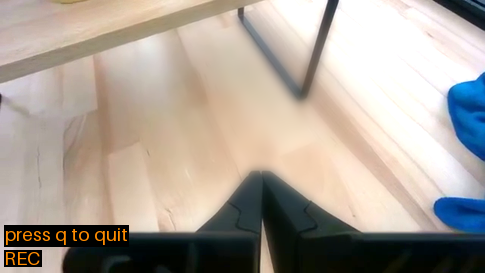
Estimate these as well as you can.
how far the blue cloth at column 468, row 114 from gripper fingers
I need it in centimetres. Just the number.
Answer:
27.5
